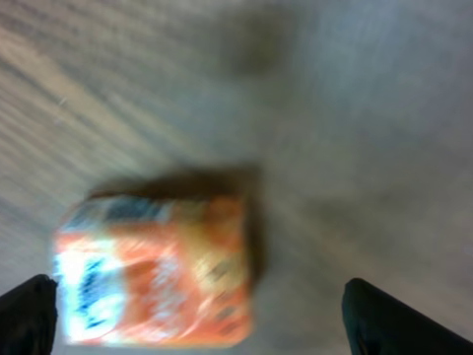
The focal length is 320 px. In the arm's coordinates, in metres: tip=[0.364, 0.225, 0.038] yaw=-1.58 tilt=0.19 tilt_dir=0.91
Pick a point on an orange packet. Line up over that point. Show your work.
Orange packet: pixel (154, 270)
Going straight down, the gripper lands at: (215, 259)
Gap right in the picture: about -0.022 m
Gap up in the picture: about -0.005 m
Picture right, in the arm's axes = (cos(yaw), sin(yaw)) = (cos(-1.58), sin(-1.58)) = (-0.009, -1.000)
Picture up, in the arm's axes = (-sin(yaw), cos(yaw)) = (1.000, -0.009)
Move = gap right * picture right + gap up * picture up = -0.022 * (-0.009, -1.000) + (-0.005) * (1.000, -0.009) = (-0.005, 0.022) m
Target = tip + move = (0.364, 0.225) + (-0.005, 0.022) = (0.359, 0.247) m
Length of the move = sqrt((-0.005)^2 + 0.022^2) = 0.023 m
Lined up to begin with (within 0.02 m)? 0.023 >= 0.02, so no
